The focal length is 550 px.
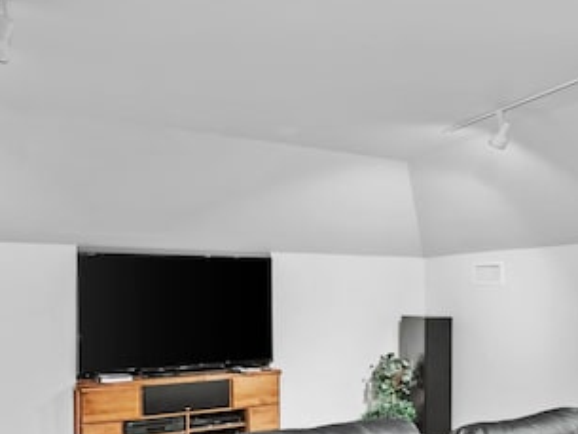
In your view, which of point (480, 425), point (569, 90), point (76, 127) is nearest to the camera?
point (480, 425)

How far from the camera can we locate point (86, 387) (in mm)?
4225

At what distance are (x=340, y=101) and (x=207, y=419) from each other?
9.64 ft

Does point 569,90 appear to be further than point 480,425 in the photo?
Yes

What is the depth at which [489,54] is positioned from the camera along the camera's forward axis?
2.63m

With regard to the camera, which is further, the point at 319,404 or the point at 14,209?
the point at 319,404

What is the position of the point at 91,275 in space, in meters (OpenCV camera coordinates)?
(-1.60, 0.50, 4.52)

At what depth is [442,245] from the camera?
5.34m

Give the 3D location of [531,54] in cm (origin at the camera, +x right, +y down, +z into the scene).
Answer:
(114, -75, 262)

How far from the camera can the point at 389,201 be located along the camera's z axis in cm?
499

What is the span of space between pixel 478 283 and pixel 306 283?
166cm

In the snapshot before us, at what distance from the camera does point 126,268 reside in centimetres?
463

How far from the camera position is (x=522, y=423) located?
1.66 metres

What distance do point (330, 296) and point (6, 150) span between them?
10.2 ft

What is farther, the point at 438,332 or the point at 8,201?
the point at 438,332

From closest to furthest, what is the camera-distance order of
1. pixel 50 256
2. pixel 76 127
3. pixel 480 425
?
pixel 480 425 → pixel 76 127 → pixel 50 256

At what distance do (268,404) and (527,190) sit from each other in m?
2.83

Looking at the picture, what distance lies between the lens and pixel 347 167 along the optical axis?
14.8 ft

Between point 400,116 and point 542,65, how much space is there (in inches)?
38.5

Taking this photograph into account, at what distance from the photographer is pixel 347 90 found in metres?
3.12

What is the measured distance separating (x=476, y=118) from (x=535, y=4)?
4.50 ft

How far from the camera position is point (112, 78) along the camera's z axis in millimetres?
3018

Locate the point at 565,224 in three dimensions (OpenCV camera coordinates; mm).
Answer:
(2106, 68, 4059)
